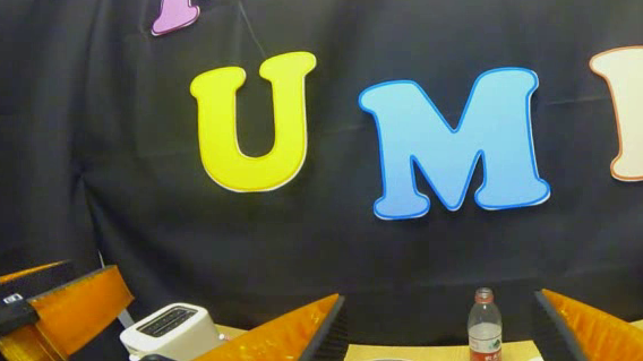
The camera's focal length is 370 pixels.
Tell me how far it is between the spot at pixel column 258, row 63 and the spot at pixel column 200, row 274. [millimeters] Digits only.
Answer: 588
Say the depth of the spot at pixel column 258, row 63. [millimeters] Digits only.
Answer: 800
Taking 1000 millimetres as the threshold, is the spot at pixel column 200, row 274 beyond it from the camera? True or false?
Answer: False
Need the farther of the spot at pixel column 374, row 0 and the spot at pixel column 305, row 292 from the camera.
Answer: spot at pixel column 305, row 292
Could you estimate how much farther the spot at pixel column 147, row 301 is from the camera than the spot at pixel column 498, row 325 (millimeters)? Digits only.
Answer: 325
Does the spot at pixel column 193, row 10 fall at a range of less than 400 millimetres from the camera? True or false?
Answer: False
What's the 3D distance the spot at pixel column 193, row 10 to the spot at pixel column 147, row 301 (millimeters)? Digits only.
Answer: 852
